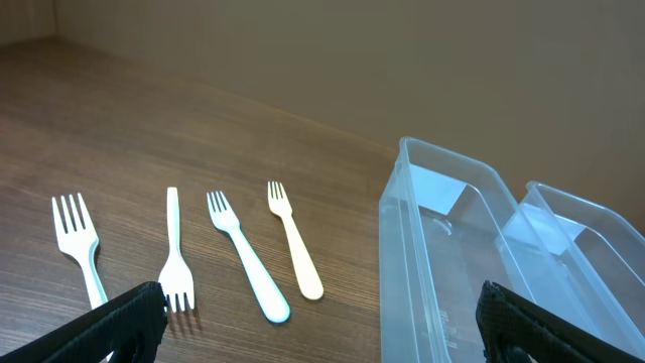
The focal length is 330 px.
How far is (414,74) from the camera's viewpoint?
554 millimetres

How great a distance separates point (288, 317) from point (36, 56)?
0.560m

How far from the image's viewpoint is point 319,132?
1.911ft

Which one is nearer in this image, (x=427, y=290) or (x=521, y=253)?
(x=427, y=290)

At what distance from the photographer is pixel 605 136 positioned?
1.872ft

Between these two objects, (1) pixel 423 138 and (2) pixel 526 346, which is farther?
(1) pixel 423 138

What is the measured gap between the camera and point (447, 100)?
571 mm

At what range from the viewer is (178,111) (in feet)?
1.627

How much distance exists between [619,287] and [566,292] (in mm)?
172

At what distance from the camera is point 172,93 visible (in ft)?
1.755

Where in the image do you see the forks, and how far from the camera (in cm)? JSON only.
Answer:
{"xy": [247, 267], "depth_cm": 29.6}

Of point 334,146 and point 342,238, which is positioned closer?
point 342,238

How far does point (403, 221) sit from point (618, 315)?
179 mm

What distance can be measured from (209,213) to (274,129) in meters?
0.235

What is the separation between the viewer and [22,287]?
22.8cm

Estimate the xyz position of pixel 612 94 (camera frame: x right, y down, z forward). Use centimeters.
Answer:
(47.3, -14.4, 53.1)

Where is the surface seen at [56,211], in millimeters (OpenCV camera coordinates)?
(-237, 26, 288)

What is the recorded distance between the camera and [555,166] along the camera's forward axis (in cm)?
61.3
